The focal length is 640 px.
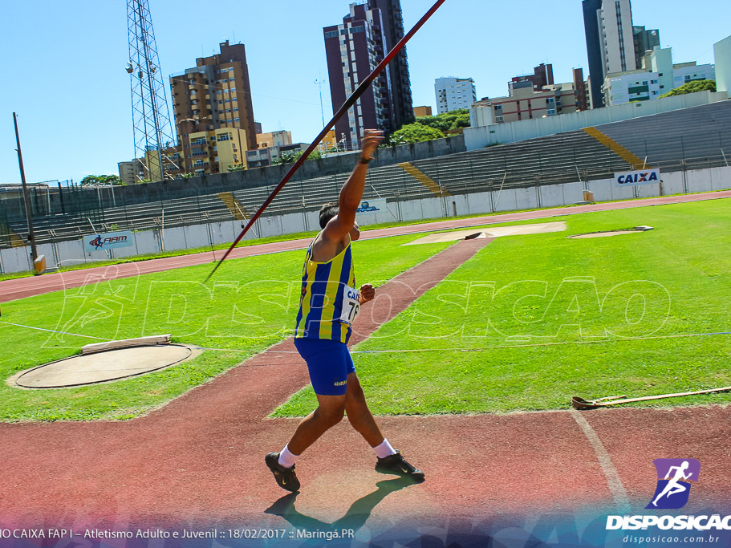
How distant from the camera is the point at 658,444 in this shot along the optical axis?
4797 millimetres

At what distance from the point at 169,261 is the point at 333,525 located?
1159 inches

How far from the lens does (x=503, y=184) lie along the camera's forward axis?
49.6 meters

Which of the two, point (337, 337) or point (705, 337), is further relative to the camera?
point (705, 337)

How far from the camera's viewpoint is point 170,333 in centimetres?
1125

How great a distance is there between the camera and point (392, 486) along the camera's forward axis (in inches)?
178

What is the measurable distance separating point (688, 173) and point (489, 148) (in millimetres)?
18718

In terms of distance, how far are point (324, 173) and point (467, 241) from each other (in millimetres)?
40323

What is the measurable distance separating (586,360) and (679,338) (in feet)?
4.36

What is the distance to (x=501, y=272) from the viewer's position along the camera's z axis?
46.3ft

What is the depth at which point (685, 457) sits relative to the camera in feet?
14.9

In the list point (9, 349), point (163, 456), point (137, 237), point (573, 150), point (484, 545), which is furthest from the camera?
point (573, 150)

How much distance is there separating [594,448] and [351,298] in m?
2.16

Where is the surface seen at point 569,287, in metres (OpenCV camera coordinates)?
(3.63, 0.24, 11.51)

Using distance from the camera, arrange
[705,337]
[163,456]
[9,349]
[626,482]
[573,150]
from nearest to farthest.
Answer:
[626,482], [163,456], [705,337], [9,349], [573,150]

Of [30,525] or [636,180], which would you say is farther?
[636,180]

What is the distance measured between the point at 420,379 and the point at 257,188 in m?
52.7

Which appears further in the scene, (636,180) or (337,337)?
(636,180)

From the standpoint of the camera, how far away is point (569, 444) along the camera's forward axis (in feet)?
16.3

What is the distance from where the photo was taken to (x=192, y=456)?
5.46 meters

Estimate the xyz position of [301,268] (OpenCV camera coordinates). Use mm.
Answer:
(-2012, -176, 19988)

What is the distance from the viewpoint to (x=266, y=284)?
16832 millimetres

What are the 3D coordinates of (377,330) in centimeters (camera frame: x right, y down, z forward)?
(19, 89, 1003)
